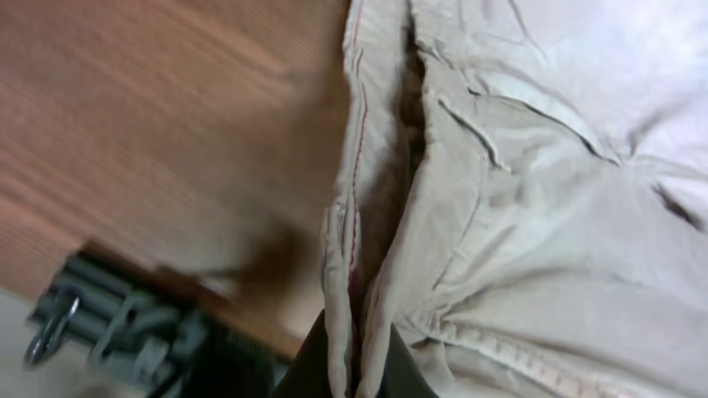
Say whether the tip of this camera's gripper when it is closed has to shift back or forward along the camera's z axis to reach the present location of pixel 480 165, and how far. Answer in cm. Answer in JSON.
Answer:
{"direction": "forward", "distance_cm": 17.1}

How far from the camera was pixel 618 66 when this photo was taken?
292mm

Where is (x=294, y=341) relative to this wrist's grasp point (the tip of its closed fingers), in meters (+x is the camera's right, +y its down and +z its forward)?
(-0.052, 0.090, 0.218)

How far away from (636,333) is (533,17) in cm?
27.0

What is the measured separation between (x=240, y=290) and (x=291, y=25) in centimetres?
21.7

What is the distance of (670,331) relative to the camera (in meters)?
0.30

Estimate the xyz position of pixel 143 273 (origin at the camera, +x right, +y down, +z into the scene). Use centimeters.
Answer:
(-17.0, 5.9, 28.6)

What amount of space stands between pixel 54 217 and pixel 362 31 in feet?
0.89

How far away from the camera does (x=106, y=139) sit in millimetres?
268

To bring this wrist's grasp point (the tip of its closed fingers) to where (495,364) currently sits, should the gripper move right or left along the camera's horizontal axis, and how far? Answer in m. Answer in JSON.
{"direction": "right", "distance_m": 0.103}

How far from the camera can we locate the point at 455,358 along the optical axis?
254 mm

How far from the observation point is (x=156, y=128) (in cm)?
27.3

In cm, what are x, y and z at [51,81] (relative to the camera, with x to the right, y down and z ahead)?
(-22.0, -8.6, 25.7)

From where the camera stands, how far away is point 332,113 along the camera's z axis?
292 mm

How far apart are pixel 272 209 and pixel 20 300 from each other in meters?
0.20

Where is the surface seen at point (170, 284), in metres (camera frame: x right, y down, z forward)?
(-0.150, 0.069, 0.290)

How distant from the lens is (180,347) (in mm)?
271

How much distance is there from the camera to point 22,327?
0.28 metres

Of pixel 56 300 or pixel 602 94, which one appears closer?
pixel 56 300

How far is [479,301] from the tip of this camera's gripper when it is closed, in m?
0.20

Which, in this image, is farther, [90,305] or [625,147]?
[625,147]

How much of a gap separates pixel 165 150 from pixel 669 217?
42.1 cm

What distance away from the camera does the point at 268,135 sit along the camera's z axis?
287 mm

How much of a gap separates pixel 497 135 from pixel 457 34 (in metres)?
0.08

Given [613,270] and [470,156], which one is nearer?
[470,156]
